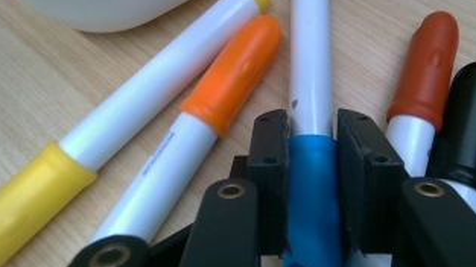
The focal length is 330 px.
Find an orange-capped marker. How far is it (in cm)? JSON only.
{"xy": [212, 105], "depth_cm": 10.4}
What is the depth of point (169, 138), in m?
0.10
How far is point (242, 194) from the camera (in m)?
0.07
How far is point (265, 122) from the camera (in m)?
0.09
